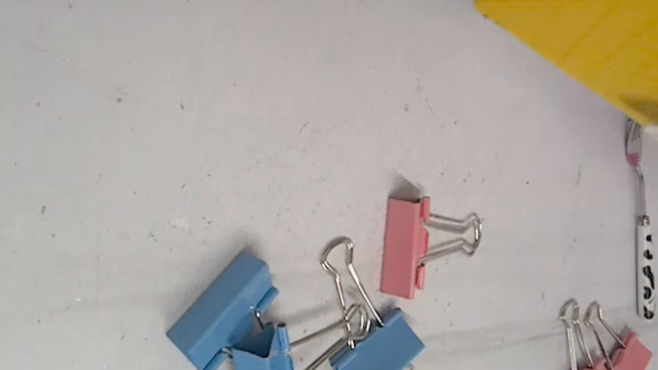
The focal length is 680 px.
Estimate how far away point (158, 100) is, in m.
0.288
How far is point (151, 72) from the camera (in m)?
0.285
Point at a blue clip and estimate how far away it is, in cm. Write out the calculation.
Pixel: (215, 325)
Edge pixels: (187, 357), (269, 268)
Span in the image = √((269 − 187)² + (357 − 268)²) = 121 px
Physical span ≈ 5.2 cm
Distance from the camera = focal length × physical span ÷ span in the image = 680 × 5.2 ÷ 121 = 29.2 cm
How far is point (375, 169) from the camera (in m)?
0.370
